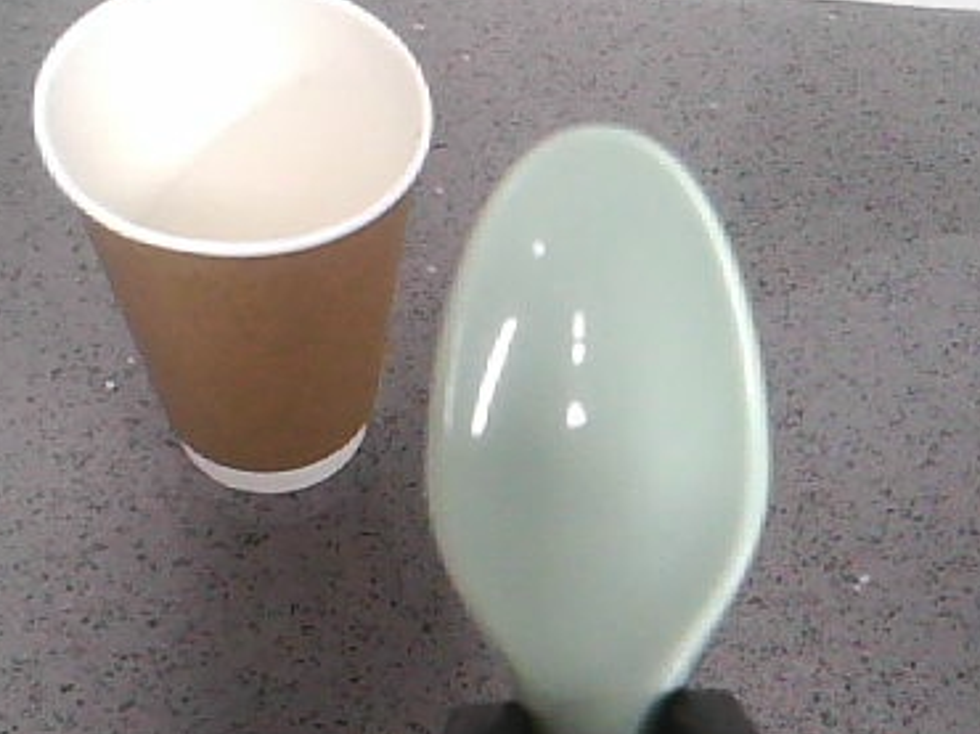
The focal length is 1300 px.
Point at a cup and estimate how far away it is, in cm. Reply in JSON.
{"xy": [245, 221], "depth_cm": 36.6}
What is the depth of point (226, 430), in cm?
36.1
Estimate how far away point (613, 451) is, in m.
0.123
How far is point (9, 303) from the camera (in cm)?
42.3
